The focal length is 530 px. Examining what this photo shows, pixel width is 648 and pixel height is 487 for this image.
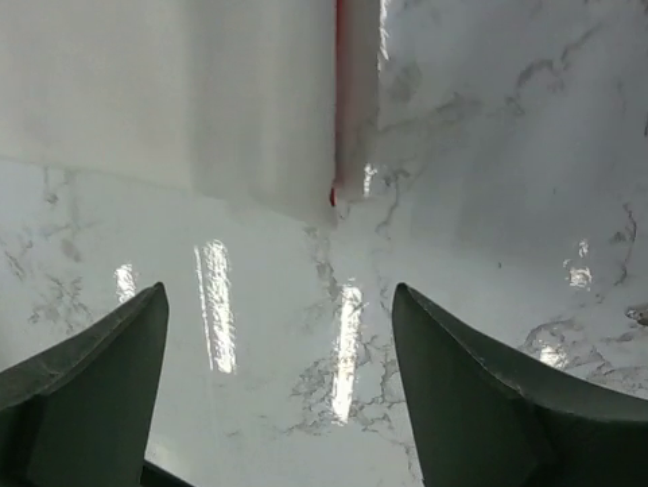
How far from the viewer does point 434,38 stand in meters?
0.136

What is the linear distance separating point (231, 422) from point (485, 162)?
0.197m

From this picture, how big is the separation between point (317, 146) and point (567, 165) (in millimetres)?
70

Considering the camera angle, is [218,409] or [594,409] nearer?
[594,409]

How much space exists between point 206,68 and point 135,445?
0.109 m

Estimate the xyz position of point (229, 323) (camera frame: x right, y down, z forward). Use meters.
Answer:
(-0.042, 0.035, 0.233)

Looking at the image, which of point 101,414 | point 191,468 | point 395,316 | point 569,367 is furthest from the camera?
point 191,468

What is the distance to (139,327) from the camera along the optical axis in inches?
4.65

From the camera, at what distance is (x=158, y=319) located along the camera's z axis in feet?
0.446

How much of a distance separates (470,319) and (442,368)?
75 millimetres

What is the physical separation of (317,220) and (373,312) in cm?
4.0

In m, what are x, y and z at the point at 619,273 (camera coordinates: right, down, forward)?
(0.080, 0.008, 0.149)

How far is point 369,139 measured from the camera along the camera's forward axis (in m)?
0.159

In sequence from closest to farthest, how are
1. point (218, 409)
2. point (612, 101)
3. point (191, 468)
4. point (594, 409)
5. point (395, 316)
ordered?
point (594, 409) < point (612, 101) < point (395, 316) < point (218, 409) < point (191, 468)

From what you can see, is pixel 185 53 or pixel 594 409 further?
pixel 185 53

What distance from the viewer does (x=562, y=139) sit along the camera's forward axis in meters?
0.137

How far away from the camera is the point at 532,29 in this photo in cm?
12.6

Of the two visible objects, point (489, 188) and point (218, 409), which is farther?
point (218, 409)

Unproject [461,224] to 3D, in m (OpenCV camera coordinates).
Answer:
(0.041, -0.006, 0.161)

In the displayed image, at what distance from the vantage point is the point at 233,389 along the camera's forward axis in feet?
0.851

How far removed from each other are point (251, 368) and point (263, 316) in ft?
0.121

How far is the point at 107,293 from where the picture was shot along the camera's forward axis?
0.265 metres

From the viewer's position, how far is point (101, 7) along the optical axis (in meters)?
0.161
